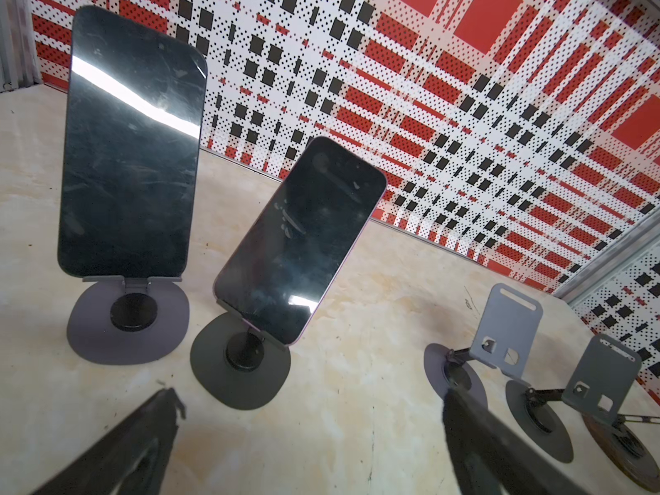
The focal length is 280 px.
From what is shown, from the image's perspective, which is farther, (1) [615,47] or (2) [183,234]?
(1) [615,47]

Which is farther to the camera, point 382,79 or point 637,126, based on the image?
point 637,126

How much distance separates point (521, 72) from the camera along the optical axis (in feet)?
1.61

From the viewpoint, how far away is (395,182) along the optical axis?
60.3 centimetres

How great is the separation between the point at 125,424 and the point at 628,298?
0.93 m

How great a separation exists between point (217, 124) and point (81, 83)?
1.262 feet

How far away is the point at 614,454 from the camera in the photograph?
369 millimetres

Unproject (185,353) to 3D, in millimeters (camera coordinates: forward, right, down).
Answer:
(220, -117, 80)

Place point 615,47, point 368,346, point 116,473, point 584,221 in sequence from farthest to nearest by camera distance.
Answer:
point 584,221 → point 615,47 → point 368,346 → point 116,473

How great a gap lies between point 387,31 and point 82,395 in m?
0.55

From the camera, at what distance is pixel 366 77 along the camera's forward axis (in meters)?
0.48

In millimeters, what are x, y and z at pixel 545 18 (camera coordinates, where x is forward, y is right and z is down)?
(447, 324, -324)

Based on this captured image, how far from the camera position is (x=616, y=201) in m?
0.64

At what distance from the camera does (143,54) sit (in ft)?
0.53

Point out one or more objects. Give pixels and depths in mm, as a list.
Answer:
- grey stand (128,327): 209 mm
- dark stand (240,365): 228 mm

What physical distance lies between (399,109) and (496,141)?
202mm

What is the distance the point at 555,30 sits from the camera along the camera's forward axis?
1.499ft

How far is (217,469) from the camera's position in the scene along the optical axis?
0.589 ft
